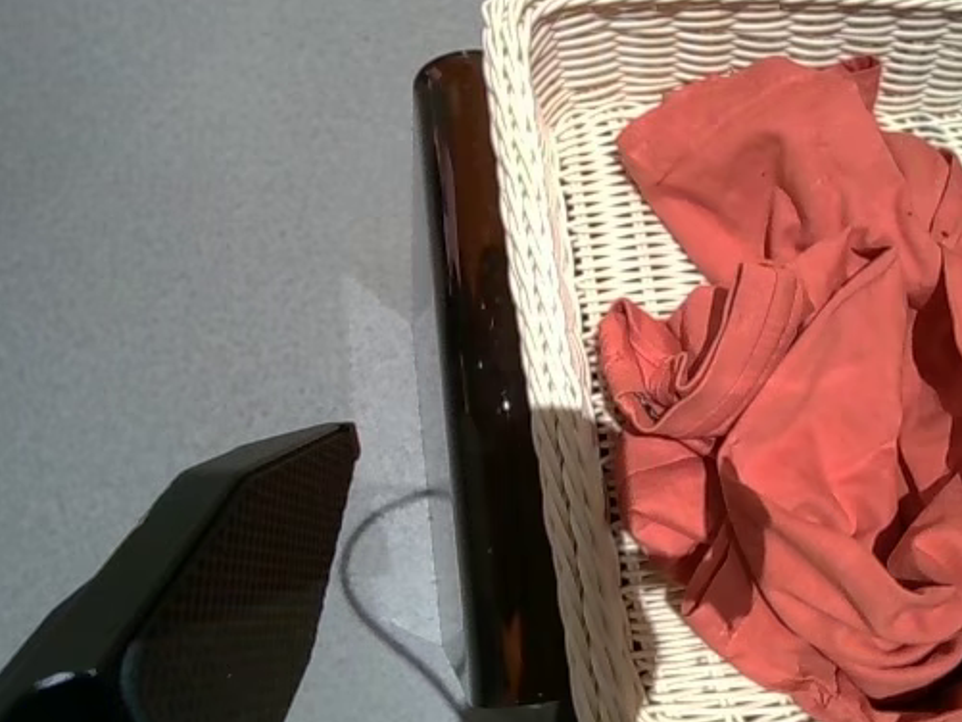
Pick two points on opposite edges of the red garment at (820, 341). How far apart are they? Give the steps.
Actual size ≈ 24.7 cm
Endpoints: (820, 70), (820, 719)
Size in the image = 719 - 70 = 649 px
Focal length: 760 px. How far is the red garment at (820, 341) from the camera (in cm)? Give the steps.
Depth = focal length · actual size / size in the image = 760 · 24.7 / 649 = 28.9 cm
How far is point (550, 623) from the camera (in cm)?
28.5
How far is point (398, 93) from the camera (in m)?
0.734
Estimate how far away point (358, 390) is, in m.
0.670
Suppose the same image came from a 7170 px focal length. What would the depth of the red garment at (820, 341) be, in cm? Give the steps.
Depth = focal length · actual size / size in the image = 7170 · 24.7 / 649 = 272.9 cm
